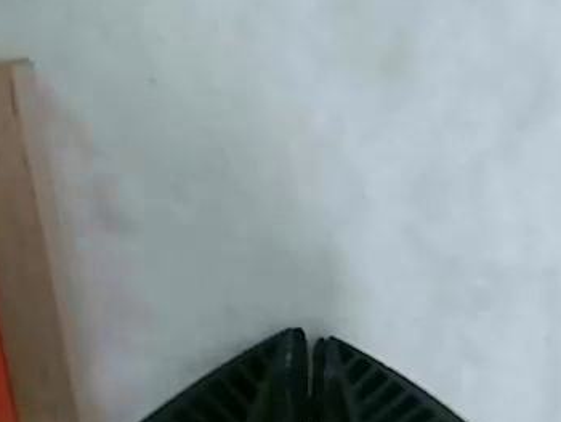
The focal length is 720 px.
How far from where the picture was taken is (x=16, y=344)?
0.368 ft

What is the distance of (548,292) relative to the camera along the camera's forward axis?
0.12 meters

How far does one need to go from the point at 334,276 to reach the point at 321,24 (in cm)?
3.9

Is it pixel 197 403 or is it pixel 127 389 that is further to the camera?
pixel 127 389

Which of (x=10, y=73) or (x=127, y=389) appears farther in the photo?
(x=127, y=389)

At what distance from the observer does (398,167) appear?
111 mm

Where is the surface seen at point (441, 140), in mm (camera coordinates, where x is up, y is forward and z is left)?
(11, 110, -25)

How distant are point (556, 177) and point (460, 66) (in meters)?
0.02

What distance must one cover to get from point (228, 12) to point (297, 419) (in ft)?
0.20

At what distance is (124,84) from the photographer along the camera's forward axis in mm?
110

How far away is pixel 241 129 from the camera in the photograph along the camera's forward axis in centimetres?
11.1

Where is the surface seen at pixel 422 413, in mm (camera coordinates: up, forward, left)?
(-28, 98, -20)

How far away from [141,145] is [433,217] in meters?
0.05

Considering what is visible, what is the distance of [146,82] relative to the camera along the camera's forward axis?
0.11 meters

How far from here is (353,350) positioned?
4.55 inches

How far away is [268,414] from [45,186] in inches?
1.84

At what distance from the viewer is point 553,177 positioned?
0.11 m

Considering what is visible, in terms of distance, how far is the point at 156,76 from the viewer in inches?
4.32

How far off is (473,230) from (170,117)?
1.98 inches

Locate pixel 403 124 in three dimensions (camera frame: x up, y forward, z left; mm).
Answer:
(13, 110, -19)
